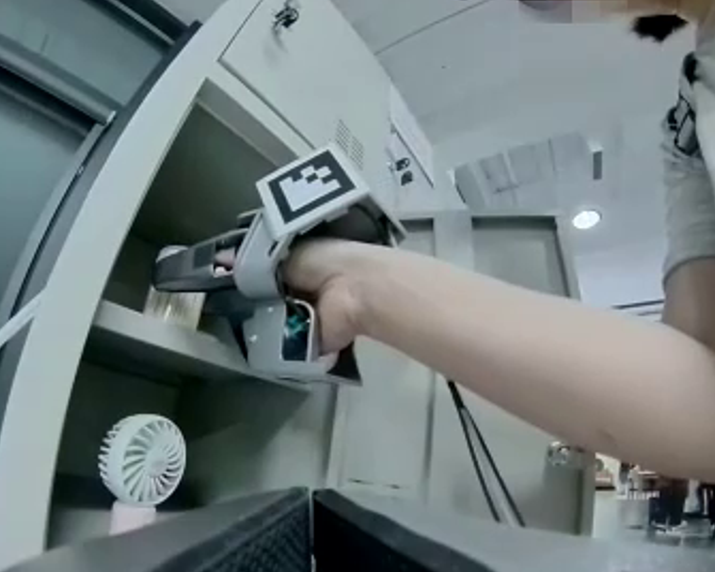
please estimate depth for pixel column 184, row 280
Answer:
It's roughly 22.7 centimetres from the lens.
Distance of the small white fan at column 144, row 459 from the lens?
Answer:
Close to 15.9 centimetres.
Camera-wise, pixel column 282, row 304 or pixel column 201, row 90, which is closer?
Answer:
That's pixel column 282, row 304.
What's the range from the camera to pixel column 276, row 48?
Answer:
The depth is 35.3 centimetres.
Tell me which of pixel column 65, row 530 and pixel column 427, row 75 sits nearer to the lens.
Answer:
Going with pixel column 65, row 530.
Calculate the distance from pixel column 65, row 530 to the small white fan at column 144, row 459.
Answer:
I'd say 19.0 centimetres.
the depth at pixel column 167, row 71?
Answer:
Its depth is about 22.1 centimetres.
